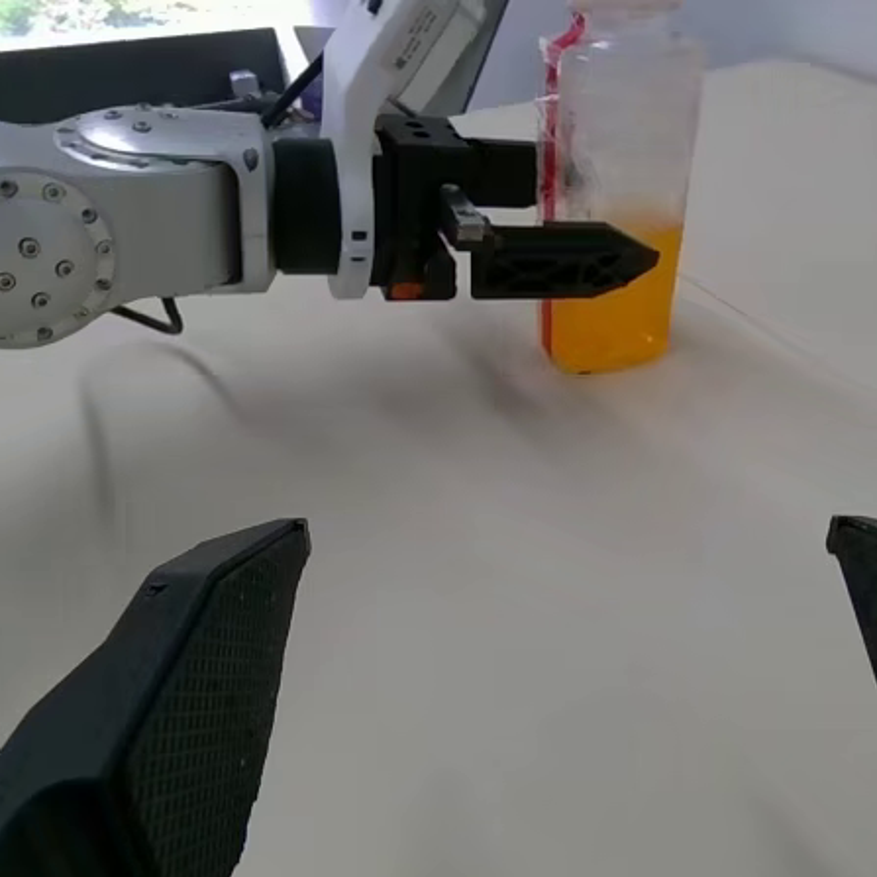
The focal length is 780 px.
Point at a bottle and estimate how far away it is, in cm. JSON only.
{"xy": [622, 69], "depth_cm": 27.8}
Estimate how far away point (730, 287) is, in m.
0.428
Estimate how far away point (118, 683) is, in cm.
6.2
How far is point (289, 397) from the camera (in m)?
0.363
